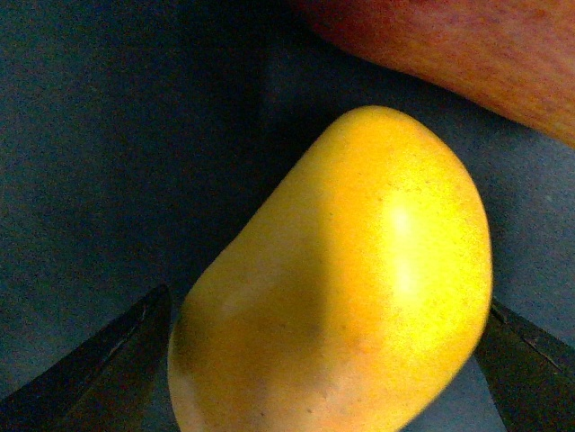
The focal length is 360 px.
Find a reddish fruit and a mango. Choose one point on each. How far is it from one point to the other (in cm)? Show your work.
Reddish fruit: at (467, 45), depth ≈ 6.1 cm
Mango: at (342, 279), depth ≈ 6.9 cm
Offset in the image plane ≈ 4.6 cm
Depth offset = 6.9 − 6.1 = 0.8 cm
Straight-line distance = √(offset in the image plane² + depth offset²) = √(4.6² + 0.8²) = 4.7 cm
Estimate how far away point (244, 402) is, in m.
0.078
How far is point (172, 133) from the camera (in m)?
0.122
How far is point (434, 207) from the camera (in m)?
0.071
